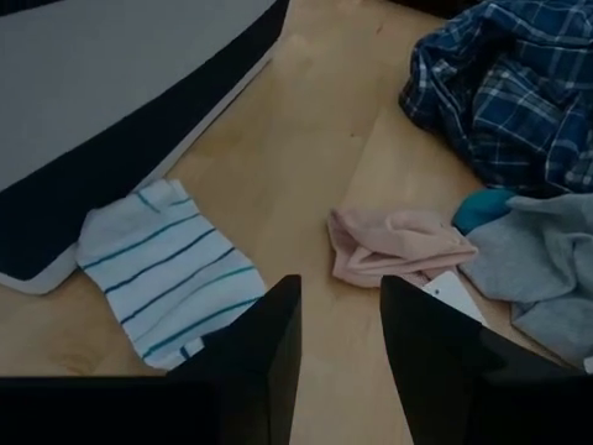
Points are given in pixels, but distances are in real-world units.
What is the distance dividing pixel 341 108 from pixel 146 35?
23.7cm

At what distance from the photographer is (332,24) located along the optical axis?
19.92 inches

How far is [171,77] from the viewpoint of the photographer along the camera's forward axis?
222 millimetres

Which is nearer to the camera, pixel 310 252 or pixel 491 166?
pixel 310 252

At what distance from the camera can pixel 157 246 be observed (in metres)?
0.25

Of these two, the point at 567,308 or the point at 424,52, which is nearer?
the point at 567,308

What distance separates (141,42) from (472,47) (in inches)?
12.20

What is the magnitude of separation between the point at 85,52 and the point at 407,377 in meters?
0.16

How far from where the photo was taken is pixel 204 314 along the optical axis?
0.22m

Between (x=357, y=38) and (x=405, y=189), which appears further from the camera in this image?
(x=357, y=38)

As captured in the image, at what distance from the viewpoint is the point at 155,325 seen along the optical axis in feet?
0.72

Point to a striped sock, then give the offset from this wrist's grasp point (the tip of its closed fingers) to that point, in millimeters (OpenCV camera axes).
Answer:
(161, 272), offset (-95, 10, 134)

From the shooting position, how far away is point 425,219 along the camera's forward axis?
266 millimetres

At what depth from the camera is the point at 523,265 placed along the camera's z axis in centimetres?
25.9

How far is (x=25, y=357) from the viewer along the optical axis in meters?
0.20

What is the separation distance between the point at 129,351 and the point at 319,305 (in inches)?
4.31

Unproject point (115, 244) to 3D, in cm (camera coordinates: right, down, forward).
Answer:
(-10.8, 1.3, 24.0)

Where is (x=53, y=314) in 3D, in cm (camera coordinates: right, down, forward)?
(-13.2, 5.0, 22.0)
